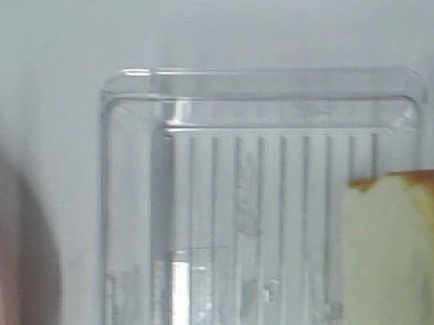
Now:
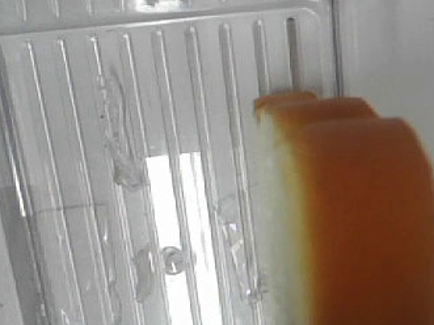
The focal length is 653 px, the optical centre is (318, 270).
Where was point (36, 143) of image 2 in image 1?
[186, 200]
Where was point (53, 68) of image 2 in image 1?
[208, 152]
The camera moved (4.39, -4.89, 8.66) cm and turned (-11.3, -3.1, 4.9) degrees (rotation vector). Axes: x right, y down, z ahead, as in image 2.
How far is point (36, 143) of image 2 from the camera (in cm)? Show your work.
Match in image 1: (186, 200)
Lens distortion: small
With the camera's turn undone = (186, 200) rotated by (11.3, 3.1, -4.9) degrees = (207, 77)
Shift in x = 207 - 36 = 171 px
Pixels from centre = 207 - 318 = -111 px
Depth = (focal length * move right - pixels from centre * move ahead) / shift = (653 * 4.39 - (-111) * 8.66) / 171 = (2866.67 - (-961.26)) / 171 = 3827.93 / 171 = 22.4 cm
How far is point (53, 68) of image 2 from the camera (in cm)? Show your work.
Match in image 1: (208, 152)
Lens distortion: small
With the camera's turn undone = (208, 152) rotated by (11.3, 3.1, -4.9) degrees = (223, 23)
Shift in x = 223 - 53 = 170 px
Pixels from centre = 223 - 318 = -95 px
Depth = (focal length * move right - pixels from centre * move ahead) / shift = (653 * 4.39 - (-95) * 8.66) / 170 = (2866.67 - (-822.7)) / 170 = 3689.37 / 170 = 21.7 cm
